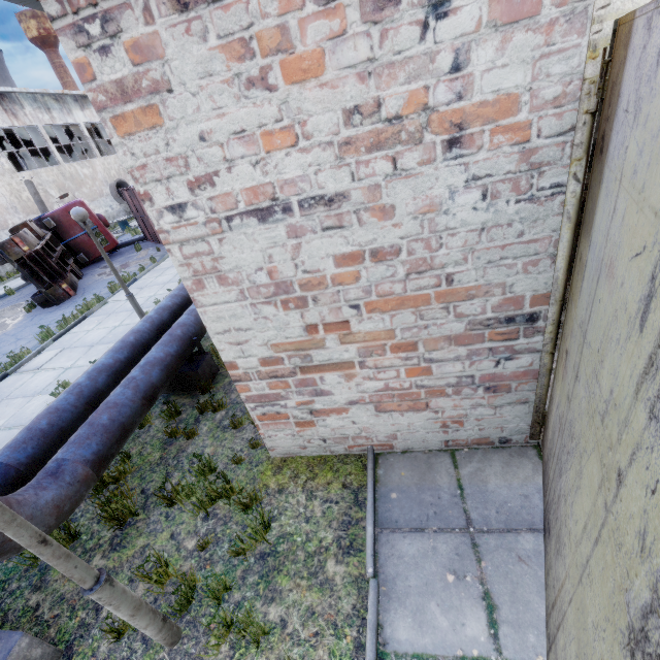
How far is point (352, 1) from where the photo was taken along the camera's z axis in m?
2.04

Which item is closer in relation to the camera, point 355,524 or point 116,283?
point 355,524

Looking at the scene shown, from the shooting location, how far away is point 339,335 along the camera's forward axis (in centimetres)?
346

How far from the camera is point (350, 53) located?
218cm

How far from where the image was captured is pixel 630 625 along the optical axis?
110cm

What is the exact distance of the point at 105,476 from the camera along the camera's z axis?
486 centimetres

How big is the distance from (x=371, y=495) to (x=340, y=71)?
4041mm

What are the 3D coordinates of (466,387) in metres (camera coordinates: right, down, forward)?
(1.52, 0.64, 3.67)

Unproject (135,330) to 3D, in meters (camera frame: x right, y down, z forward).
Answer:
(-3.81, 0.01, 6.46)

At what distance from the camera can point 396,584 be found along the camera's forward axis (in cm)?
321

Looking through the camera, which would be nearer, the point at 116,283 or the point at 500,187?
the point at 500,187

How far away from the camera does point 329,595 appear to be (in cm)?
326

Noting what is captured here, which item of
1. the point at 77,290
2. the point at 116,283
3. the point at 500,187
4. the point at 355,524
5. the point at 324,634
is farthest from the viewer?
the point at 77,290

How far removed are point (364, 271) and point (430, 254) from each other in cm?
59

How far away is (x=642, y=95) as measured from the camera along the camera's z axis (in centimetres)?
141

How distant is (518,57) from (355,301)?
2069 millimetres

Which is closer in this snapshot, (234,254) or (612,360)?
(612,360)

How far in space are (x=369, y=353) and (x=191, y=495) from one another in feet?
10.6

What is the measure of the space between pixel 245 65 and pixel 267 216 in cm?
101

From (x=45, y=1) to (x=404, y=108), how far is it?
2499 millimetres

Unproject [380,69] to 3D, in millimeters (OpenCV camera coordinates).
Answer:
(335, -1743, 2209)

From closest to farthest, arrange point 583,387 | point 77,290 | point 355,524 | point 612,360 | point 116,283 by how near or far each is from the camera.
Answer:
point 612,360
point 583,387
point 355,524
point 116,283
point 77,290

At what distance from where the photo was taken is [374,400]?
3.94 meters
